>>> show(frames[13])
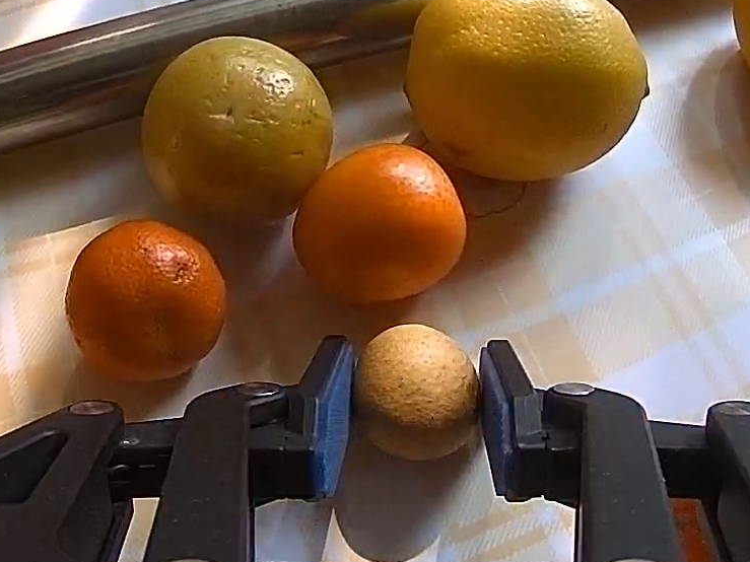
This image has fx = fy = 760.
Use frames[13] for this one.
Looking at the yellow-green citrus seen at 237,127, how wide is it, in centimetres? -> 4.4
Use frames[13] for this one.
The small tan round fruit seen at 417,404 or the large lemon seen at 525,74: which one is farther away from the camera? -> large lemon
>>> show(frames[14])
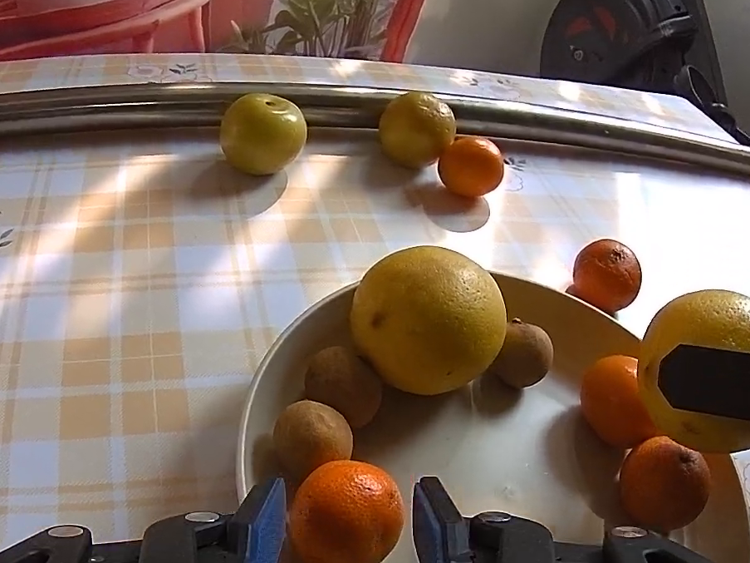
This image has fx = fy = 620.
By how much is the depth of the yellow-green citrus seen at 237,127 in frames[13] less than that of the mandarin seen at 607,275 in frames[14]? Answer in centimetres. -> 13.1
